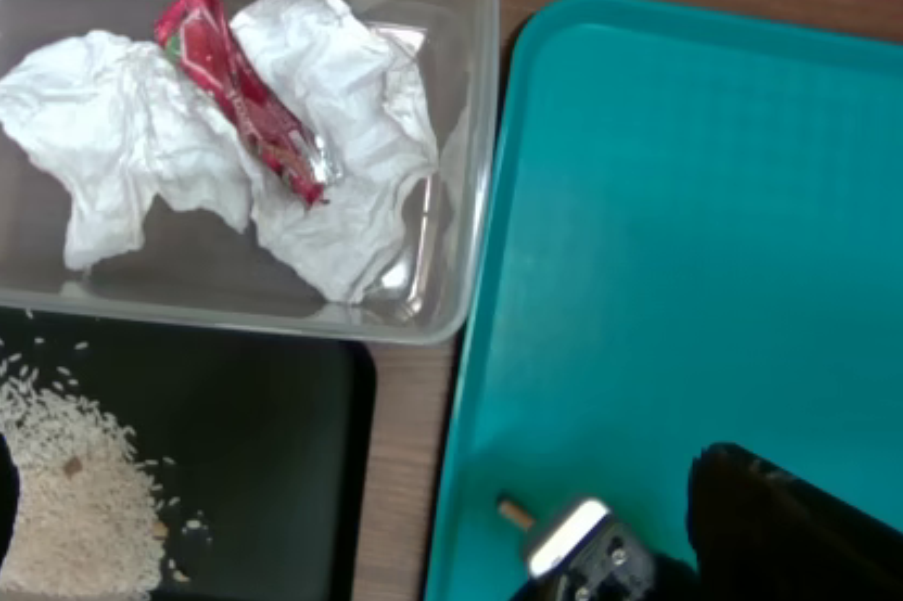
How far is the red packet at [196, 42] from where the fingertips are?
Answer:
12.1 inches
